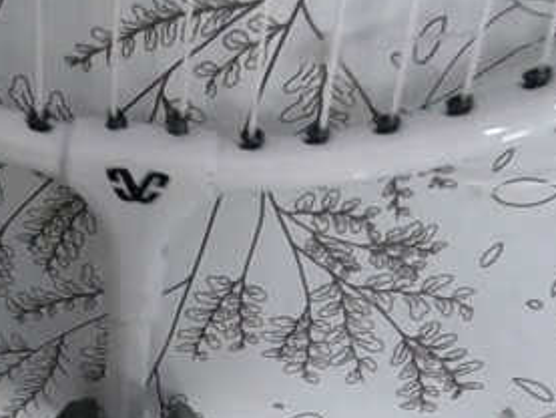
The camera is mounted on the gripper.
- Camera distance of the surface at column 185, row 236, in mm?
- Around 127mm
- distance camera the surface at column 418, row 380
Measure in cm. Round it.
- Around 14cm
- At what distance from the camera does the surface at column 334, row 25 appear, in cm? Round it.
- Around 11cm
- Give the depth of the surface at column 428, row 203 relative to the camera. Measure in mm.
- Around 126mm
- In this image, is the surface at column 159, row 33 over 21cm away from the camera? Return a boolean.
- False
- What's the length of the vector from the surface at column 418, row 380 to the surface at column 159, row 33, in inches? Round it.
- Around 3in
